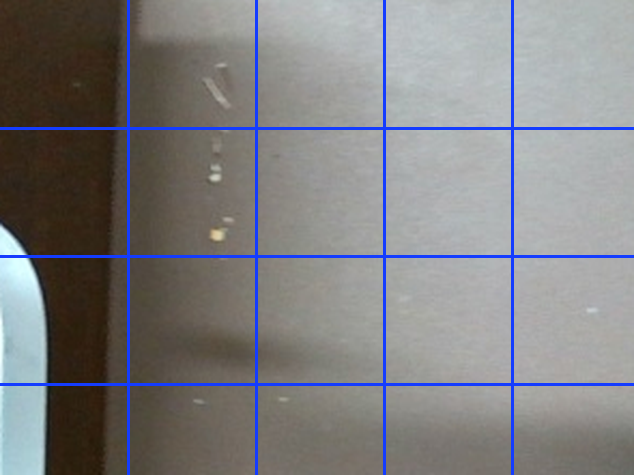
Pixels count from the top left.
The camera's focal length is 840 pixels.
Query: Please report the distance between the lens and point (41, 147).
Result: 219mm
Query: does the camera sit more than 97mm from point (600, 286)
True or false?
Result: true
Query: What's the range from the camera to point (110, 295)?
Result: 271mm
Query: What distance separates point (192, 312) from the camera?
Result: 265mm
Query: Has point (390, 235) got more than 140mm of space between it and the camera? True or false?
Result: true
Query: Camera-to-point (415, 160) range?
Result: 251mm
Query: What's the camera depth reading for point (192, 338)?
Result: 265mm
